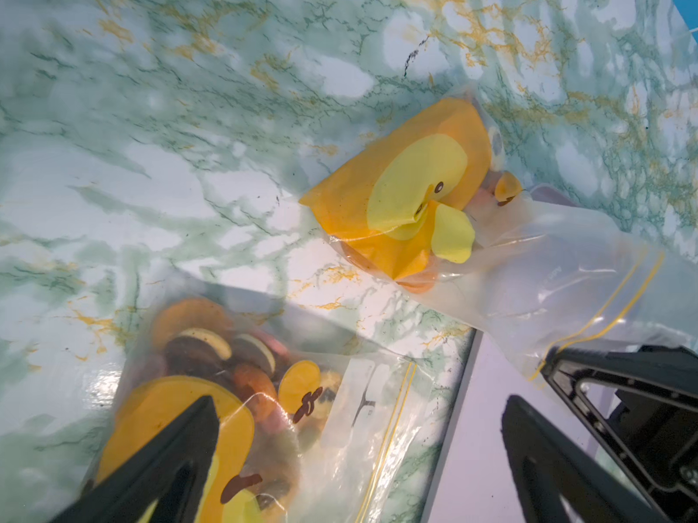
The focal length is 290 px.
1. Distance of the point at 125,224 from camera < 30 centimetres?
yes
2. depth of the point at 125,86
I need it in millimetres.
about 155 millimetres
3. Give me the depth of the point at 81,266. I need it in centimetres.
about 16.0 centimetres
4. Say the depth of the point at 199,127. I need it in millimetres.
about 170 millimetres
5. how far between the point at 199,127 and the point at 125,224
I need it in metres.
about 0.066 metres
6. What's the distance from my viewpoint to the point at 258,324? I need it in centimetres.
about 20.0 centimetres
